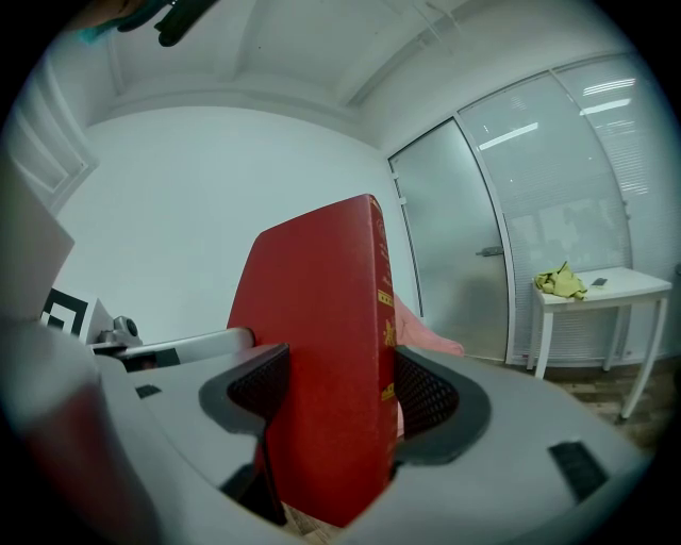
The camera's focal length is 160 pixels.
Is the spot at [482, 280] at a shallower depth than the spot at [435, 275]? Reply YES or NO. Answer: YES
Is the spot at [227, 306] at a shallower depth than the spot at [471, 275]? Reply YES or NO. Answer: YES
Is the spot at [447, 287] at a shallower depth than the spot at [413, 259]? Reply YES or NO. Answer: YES
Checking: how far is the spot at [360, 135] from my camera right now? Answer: About 1.65 m.
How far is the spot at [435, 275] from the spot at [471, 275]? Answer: That's roughly 0.36 m.
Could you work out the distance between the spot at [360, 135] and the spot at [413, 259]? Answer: Roughly 1.64 m in a straight line.
